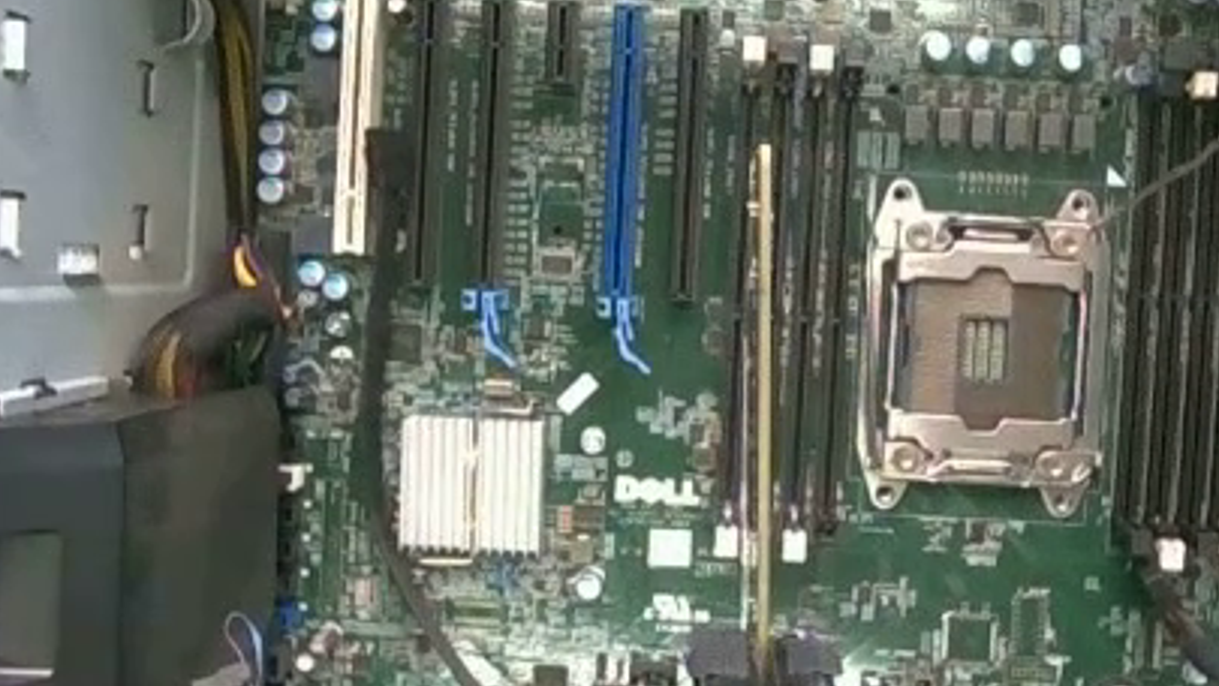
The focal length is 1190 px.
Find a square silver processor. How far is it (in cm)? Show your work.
Position in the image: (985, 326)
Opposite edges: (977, 481), (990, 217)
Size in pixels = √((990 - 977)² + (481 - 217)²) = 264 px
Real size ≈ 8.3 cm
Depth = focal length × real size / size in pixels = 1190 × 8.3 / 264 = 37.4 cm
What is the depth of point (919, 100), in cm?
37.1
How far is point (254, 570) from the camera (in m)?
0.34
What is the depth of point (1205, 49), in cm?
37.0
